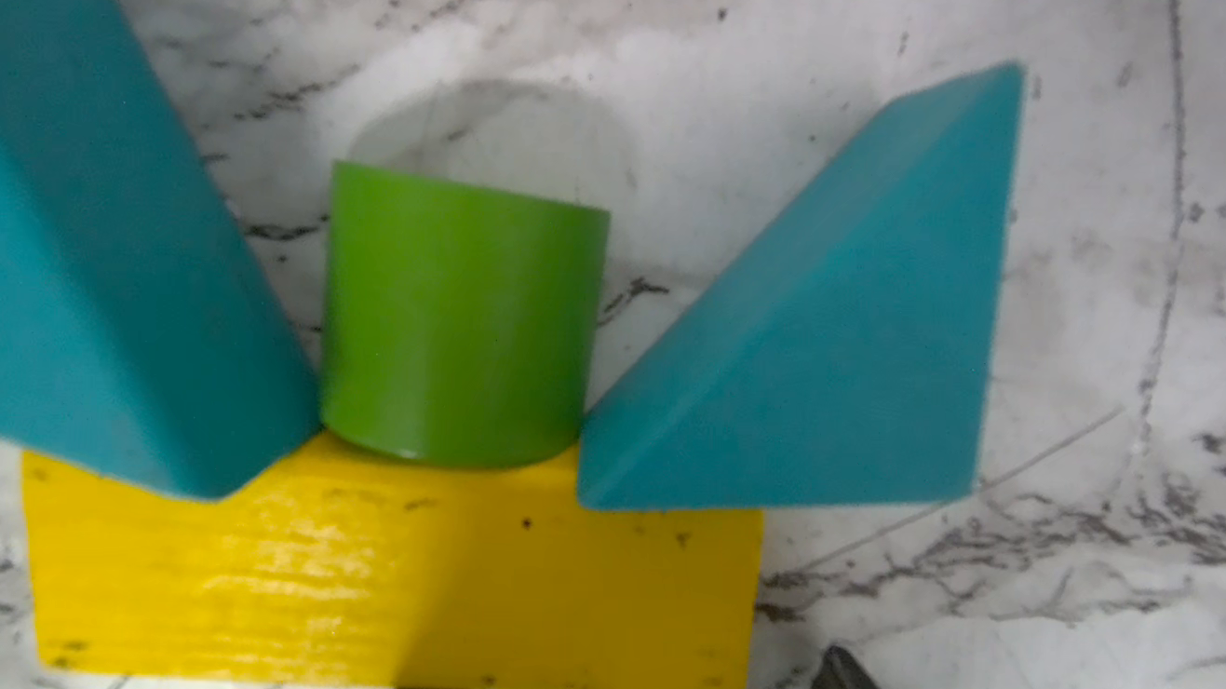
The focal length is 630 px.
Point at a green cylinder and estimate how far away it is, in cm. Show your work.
Position in the image: (461, 269)
Edge pixels: (326, 304), (592, 342)
Span in the image = √((592 − 326)² + (342 − 304)²) = 269 px
Real span ≈ 3.2 cm
Distance = focal length × real span ÷ span in the image = 630 × 3.2 ÷ 269 = 7.5 cm
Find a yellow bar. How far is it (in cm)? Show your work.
Position in the image: (374, 572)
Edge pixels: (29, 544), (756, 578)
Span in the image = √((756 − 29)² + (578 − 544)²) = 728 px
Real span ≈ 8.7 cm
Distance = focal length × real span ÷ span in the image = 630 × 8.7 ÷ 728 = 7.5 cm
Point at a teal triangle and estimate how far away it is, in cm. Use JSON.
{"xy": [14, 269], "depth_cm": 5.5}
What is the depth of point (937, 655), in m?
0.10
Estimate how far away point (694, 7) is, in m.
0.08
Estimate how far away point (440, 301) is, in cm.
7.1
